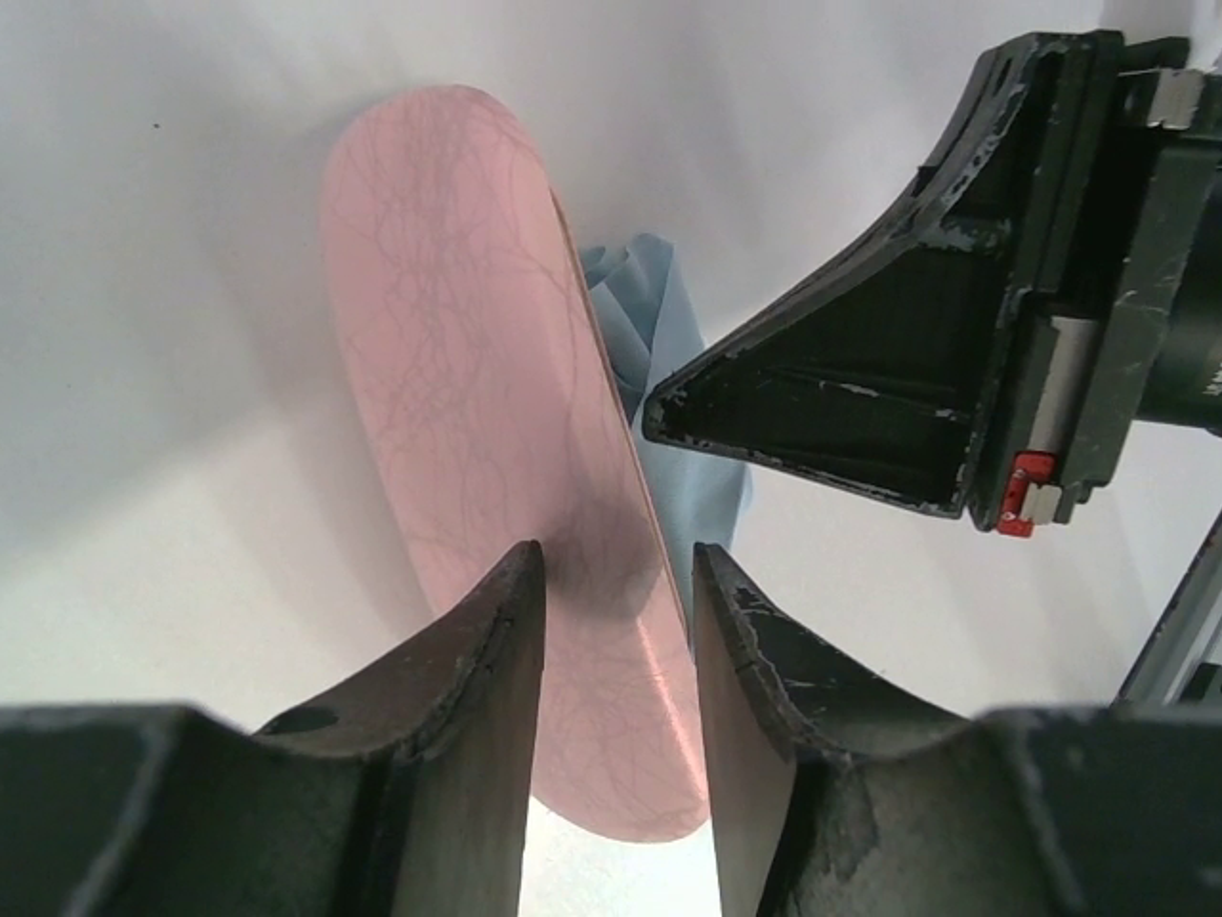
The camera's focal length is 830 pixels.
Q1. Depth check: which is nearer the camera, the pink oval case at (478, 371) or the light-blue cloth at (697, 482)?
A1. The pink oval case

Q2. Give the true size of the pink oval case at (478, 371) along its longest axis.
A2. Roughly 14.4 cm

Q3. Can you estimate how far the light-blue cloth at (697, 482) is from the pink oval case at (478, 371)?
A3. Roughly 11.4 cm

